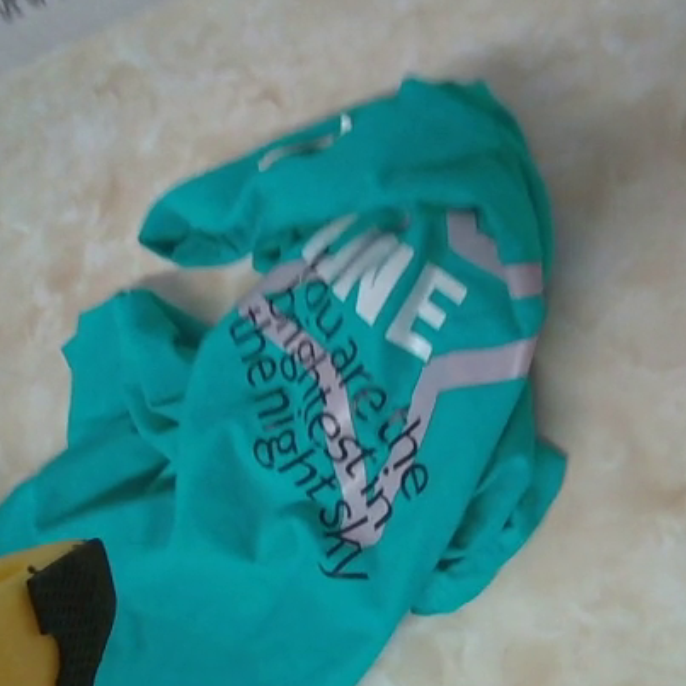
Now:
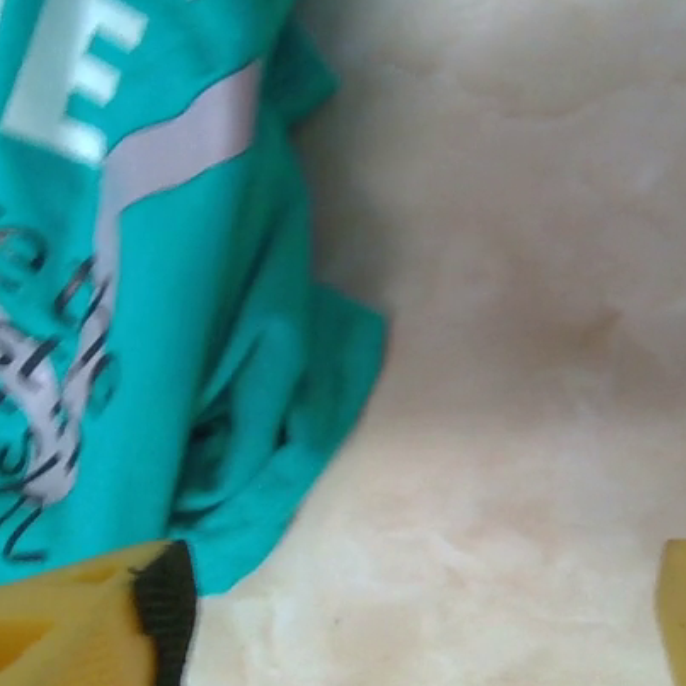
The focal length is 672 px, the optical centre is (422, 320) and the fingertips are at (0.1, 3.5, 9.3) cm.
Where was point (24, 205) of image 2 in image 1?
[381, 375]
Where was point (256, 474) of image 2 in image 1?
[488, 542]
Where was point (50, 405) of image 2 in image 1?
[361, 488]
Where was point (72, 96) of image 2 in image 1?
[416, 319]
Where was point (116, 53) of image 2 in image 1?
[446, 303]
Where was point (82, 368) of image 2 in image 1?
[395, 470]
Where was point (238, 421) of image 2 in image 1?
[485, 511]
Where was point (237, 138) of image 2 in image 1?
[524, 368]
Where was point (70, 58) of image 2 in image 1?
[420, 300]
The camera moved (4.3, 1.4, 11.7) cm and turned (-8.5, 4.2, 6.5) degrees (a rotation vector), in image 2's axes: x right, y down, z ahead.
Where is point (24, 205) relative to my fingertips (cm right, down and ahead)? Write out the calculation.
Match in image 1: (381, 375)
Lens distortion: small
With the camera's turn undone = (381, 375) rotated by (8.5, -4.2, -6.5) degrees = (332, 282)
Parallax in x = 332 - 24 = 308 px
Pixels from centre = 332 - 422 = -90 px
Depth = (focal length × move right - pixels from centre × move ahead) / parallax = (672 × 4.3 - (-90) × 11.7) / 308 = (2889.6 - (-1053)) / 308 = 3942.6 / 308 = 12.8 cm
Right of the camera = (x - centre x) × depth / focal length = (24 - 422) × 12.8 / 672 = -7.6 cm
Down from the camera = (y - centre y) × depth / focal length = (205 - 320) × 12.8 / 672 = -2.2 cm
From the fingertips = (right, down, depth) - fingertips = (-7.6, -2.2, 12.8) - (0.1, 3.5, 9.3) = (-7.7, -5.7, 3.5) cm
Between the fingers? no
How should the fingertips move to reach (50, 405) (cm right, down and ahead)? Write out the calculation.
Match in image 1: (361, 488)
Lens distortion: small
With the camera's turn undone = (361, 488) rotated by (8.5, -4.2, -6.5) degrees = (327, 395)
Parallax in x = 327 - 50 = 277 px
Pixels from centre = 327 - 422 = -95 px
Depth = (focal length × move right - pixels from centre × move ahead) / parallax = (672 × 4.3 - (-95) × 11.7) / 277 = (2889.6 - (-1111.5)) / 277 = 4001.1 / 277 = 14.4 cm
Right of the camera = (x - centre x) × depth / focal length = (50 - 422) × 14.4 / 672 = -8.0 cm
Down from the camera = (y - centre y) × depth / focal length = (405 - 320) × 14.4 / 672 = 1.8 cm
From the fingertips = (right, down, depth) - fingertips = (-8.0, 1.8, 14.4) - (0.1, 3.5, 9.3) = (-8.1, -1.7, 5.1) cm
Between the fingers? no
